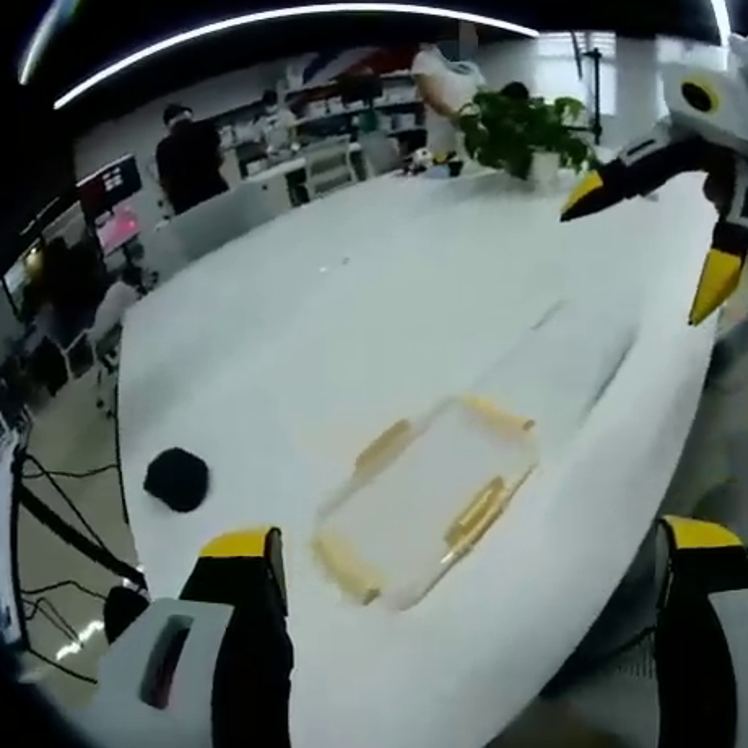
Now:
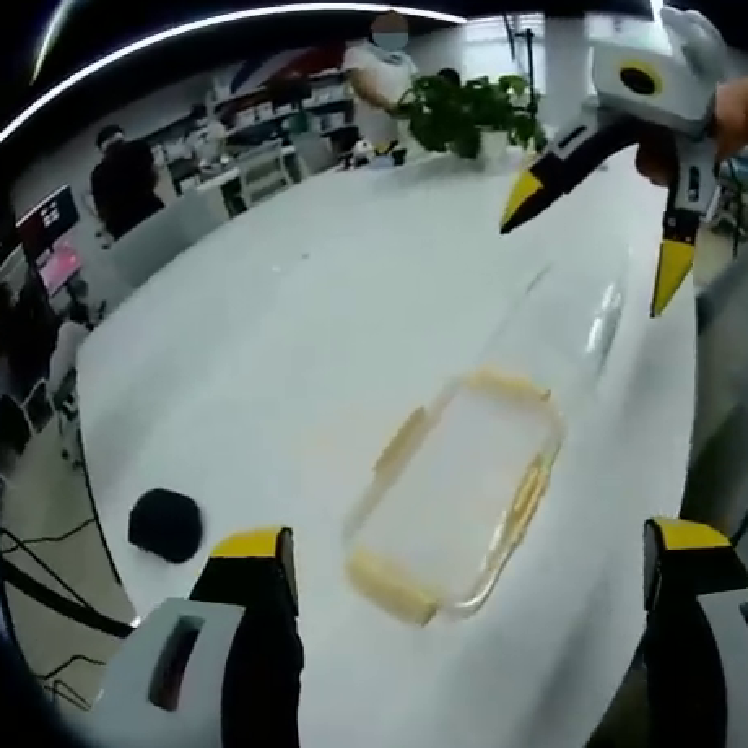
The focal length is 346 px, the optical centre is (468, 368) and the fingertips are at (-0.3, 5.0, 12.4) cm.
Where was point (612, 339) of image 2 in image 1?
[609, 378]
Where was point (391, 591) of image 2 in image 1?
[343, 571]
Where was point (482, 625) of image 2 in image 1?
[420, 616]
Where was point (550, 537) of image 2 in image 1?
[502, 553]
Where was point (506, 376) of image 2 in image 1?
[493, 404]
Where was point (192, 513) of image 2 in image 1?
[202, 472]
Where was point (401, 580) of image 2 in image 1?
[354, 564]
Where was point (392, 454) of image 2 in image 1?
[374, 453]
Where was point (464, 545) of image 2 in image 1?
[416, 545]
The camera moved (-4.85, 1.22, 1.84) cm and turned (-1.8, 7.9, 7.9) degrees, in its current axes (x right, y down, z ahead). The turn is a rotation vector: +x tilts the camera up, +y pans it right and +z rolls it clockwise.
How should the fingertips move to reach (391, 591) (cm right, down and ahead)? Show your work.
Same point in image 1: (343, 571)
Lens distortion: too large to triangulate
Depth by eye ≈ 18.5 cm
Right of the camera ≈ -5.0 cm
Down from the camera ≈ 14.3 cm
From the fingertips = (right, down, depth) − fingertips = (-5.0, 14.3, 18.5) − (-0.3, 5.0, 12.4) = (-4.7, 9.3, 6.1) cm
Would closing now pinch that exact spot? no
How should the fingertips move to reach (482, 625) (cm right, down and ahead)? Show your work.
Same point in image 1: (420, 616)
Lens distortion: too large to triangulate
Depth by eye ≈ 16.8 cm
Right of the camera ≈ 0.8 cm
Down from the camera ≈ 15.6 cm
From the fingertips = (right, down, depth) − fingertips = (0.8, 15.6, 16.8) − (-0.3, 5.0, 12.4) = (1.1, 10.6, 4.4) cm
Would closing now pinch that exact spot? no
